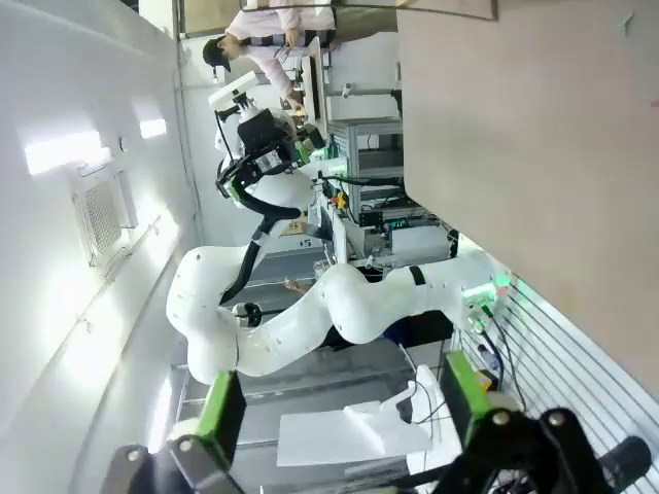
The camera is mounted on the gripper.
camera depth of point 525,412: 0.708 m
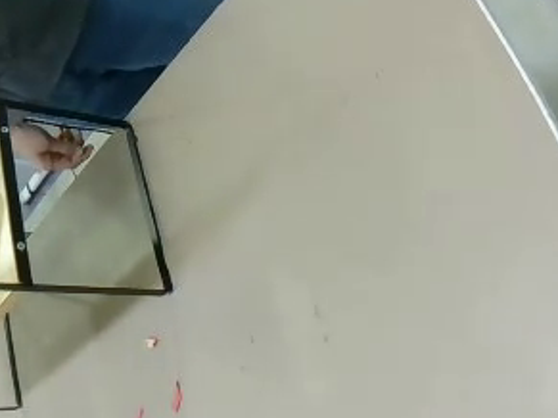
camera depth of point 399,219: 0.478 m
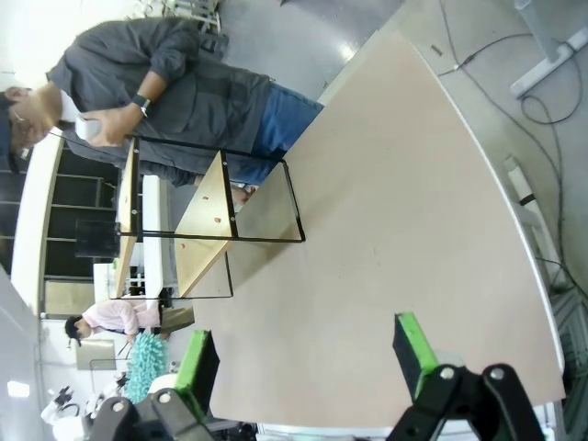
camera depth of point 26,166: 4.924 m
